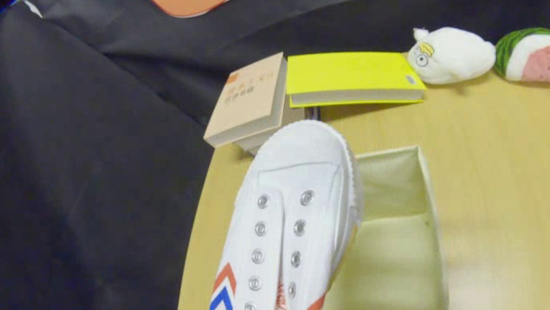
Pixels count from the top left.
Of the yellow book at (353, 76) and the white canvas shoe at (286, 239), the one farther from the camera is the yellow book.
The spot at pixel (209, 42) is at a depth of 28in.
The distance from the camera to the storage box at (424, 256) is 11in.
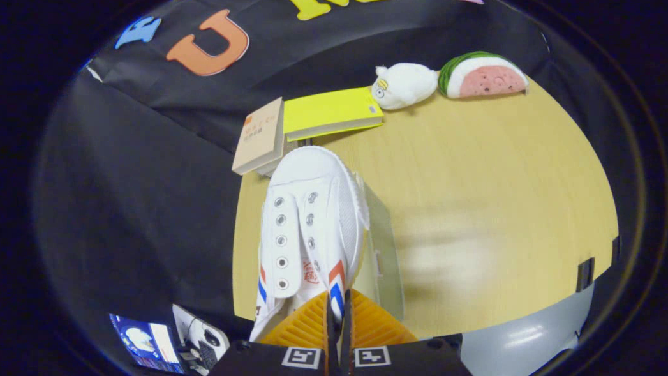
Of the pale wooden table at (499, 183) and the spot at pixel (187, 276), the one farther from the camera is the spot at pixel (187, 276).
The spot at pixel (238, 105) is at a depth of 29in.
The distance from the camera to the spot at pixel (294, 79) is 25in.
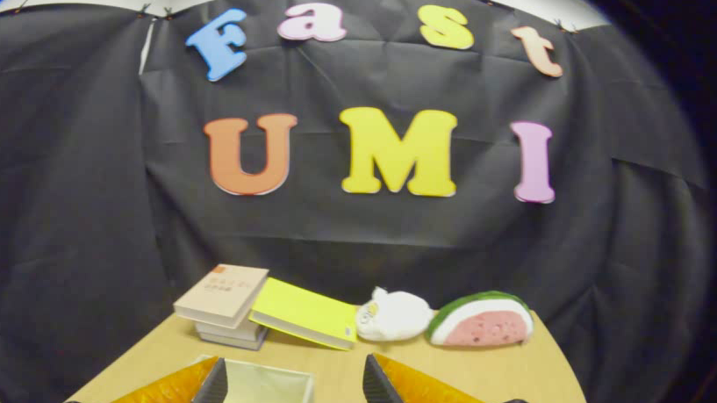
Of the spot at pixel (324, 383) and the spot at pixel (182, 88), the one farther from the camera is the spot at pixel (182, 88).
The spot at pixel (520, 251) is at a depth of 33in.
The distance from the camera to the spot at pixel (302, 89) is 31in.
